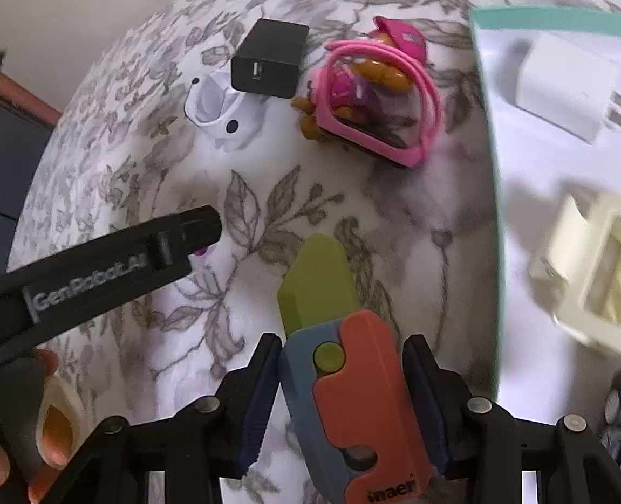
Seen from the camera, the white charger seen at (x=568, y=94) lies at a depth of 3.6 in.
In this image, the depth of the spot at (x=417, y=70) is roughly 4.8 in.
Of the spot at (x=69, y=336) and the spot at (x=355, y=74), the one sitting further away is the spot at (x=69, y=336).
The spot at (x=366, y=392) is at a depth of 3.7 in.
Going straight from the white charger seen at (x=568, y=94) to the spot at (x=366, y=392) covers 5.4 in.
